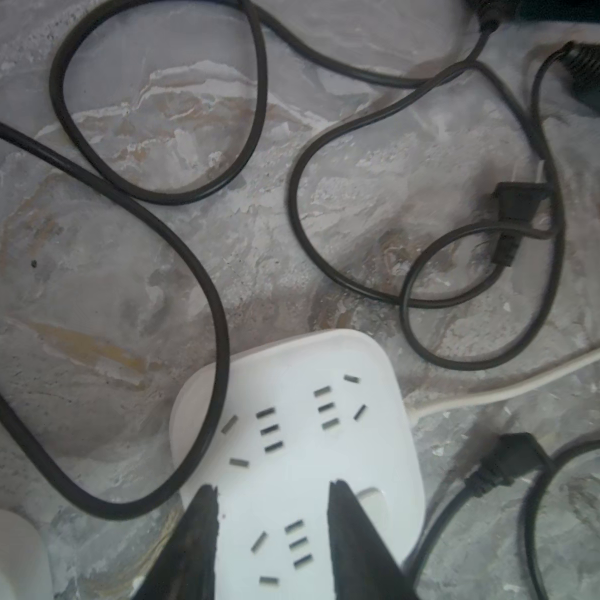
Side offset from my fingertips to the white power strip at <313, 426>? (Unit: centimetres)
Right by 1.6 cm
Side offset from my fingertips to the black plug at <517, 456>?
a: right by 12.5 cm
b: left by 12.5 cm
a
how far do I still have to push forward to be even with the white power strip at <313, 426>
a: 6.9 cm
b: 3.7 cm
b
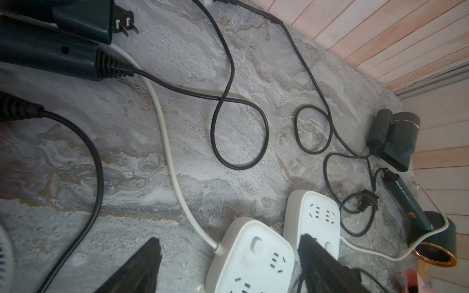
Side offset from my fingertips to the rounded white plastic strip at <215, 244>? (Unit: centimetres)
Left by 1.6 cm
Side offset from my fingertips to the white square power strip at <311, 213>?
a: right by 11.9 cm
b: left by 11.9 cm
a
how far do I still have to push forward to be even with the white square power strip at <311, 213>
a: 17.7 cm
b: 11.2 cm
b
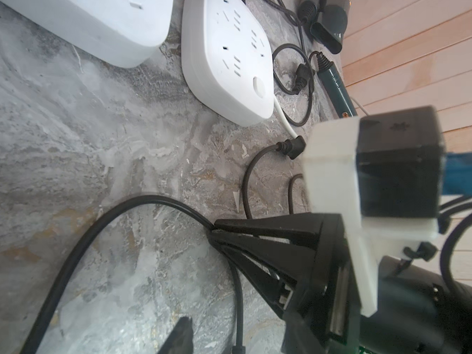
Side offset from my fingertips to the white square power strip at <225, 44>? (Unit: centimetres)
Left by 1.1 cm
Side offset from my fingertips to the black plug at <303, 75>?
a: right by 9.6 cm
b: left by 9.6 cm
a
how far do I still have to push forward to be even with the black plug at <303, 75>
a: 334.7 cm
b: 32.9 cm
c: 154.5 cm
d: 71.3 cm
b
